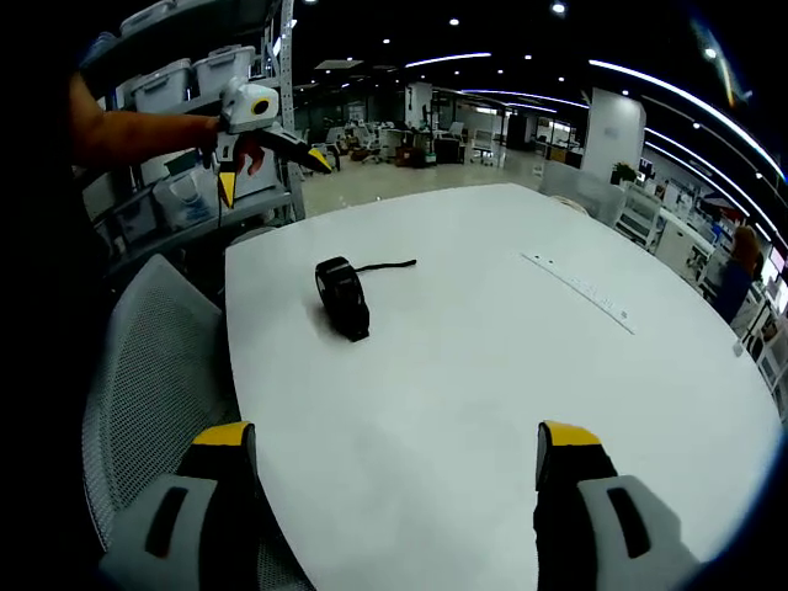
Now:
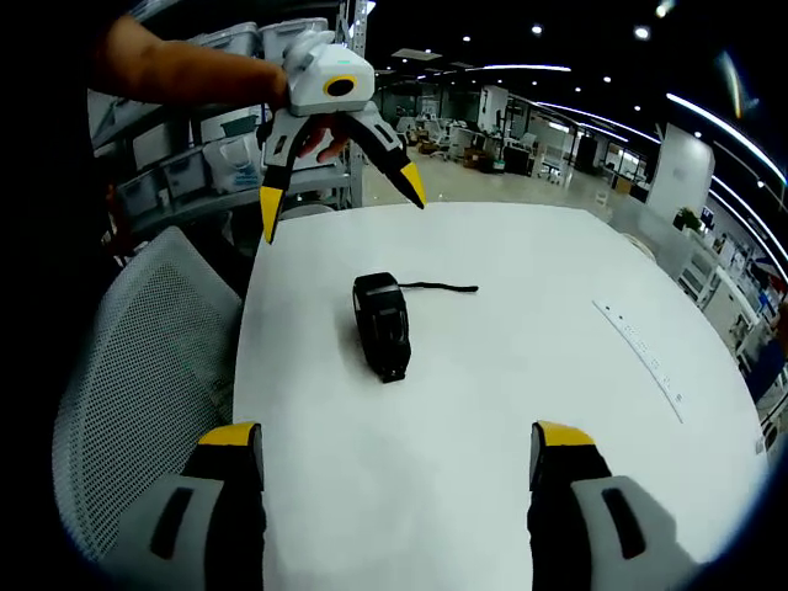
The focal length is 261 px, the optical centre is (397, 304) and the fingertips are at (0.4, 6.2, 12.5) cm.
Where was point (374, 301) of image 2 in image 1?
[333, 276]
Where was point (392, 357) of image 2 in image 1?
[354, 319]
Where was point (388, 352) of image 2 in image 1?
[350, 314]
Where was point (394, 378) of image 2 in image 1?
[360, 337]
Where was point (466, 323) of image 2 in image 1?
[412, 289]
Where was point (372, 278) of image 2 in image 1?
[329, 262]
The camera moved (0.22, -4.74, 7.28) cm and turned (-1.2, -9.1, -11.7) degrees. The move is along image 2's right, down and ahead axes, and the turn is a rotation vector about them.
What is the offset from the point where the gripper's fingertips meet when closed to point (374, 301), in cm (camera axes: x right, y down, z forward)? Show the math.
Match in image 1: (333, 276)
Lens distortion: small
With the camera's turn undone = (333, 276) rotated by (1.2, 9.1, 11.7) degrees = (383, 263)
Parallax in y = 263 - 301 = -38 px
Pixels from centre = 263 - 304 = -41 px
Depth = (focal length · move down - pixels from centre · move ahead) / parallax = (261 · (-4.74) - (-41) · 7.28) / (-38) = (-1237.14 - (-298.48)) / (-38) = -938.66 / (-38) = 24.7 cm
Right of the camera = (x - centre x) · depth / focal length = (374 - 397) · 24.7 / 261 = -2.2 cm
Down from the camera = (y - centre y) · depth / focal length = (301 - 304) · 24.7 / 261 = -0.3 cm
From the fingertips = (right, down, depth) - fingertips = (-2.2, -0.3, 24.7) - (0.4, 6.2, 12.5) = (-2.6, -6.5, 12.2) cm
Would the fingertips close on that exact spot? no
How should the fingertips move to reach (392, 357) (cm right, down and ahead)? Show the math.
Match in image 1: (354, 319)
Lens distortion: small
With the camera's turn undone = (354, 319) rotated by (1.2, 9.1, 11.7) degrees = (394, 309)
Parallax in y = 309 - 357 = -48 px
Pixels from centre = 309 - 304 = 5 px
Depth = (focal length · move down - pixels from centre · move ahead) / parallax = (261 · (-4.74) - 5 · 7.28) / (-48) = (-1237.14 - 36.4) / (-48) = -1273.54 / (-48) = 26.5 cm
Right of the camera = (x - centre x) · depth / focal length = (392 - 397) · 26.5 / 261 = -0.5 cm
Down from the camera = (y - centre y) · depth / focal length = (357 - 304) · 26.5 / 261 = 5.4 cm
From the fingertips = (right, down, depth) - fingertips = (-0.5, 5.4, 26.5) - (0.4, 6.2, 12.5) = (-0.9, -0.8, 14.0) cm
Would the fingertips close on that exact spot? no
